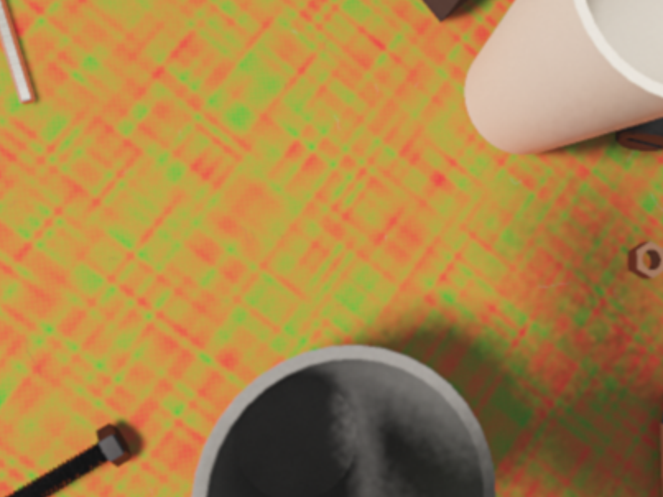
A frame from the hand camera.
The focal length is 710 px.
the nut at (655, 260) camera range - 28 centimeters
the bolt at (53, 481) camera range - 23 centimeters
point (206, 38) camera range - 26 centimeters
